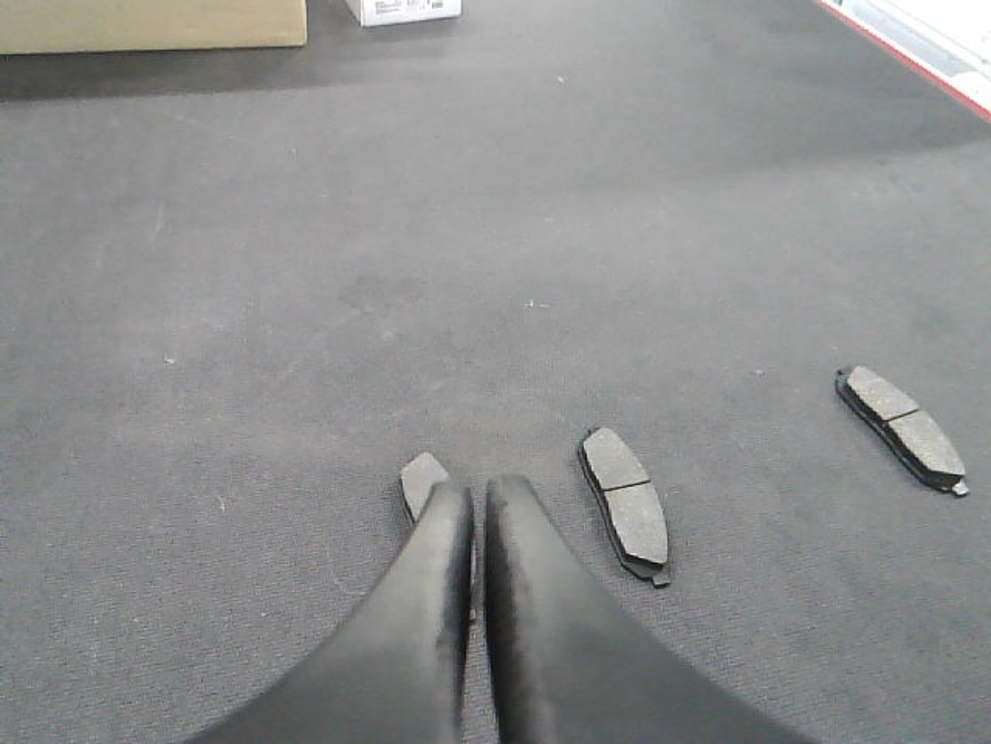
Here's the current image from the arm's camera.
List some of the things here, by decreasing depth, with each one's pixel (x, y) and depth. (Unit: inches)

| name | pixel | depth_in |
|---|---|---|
| grey brake pad | [911, 433] | 20.3 |
| grey brake pad | [630, 506] | 18.3 |

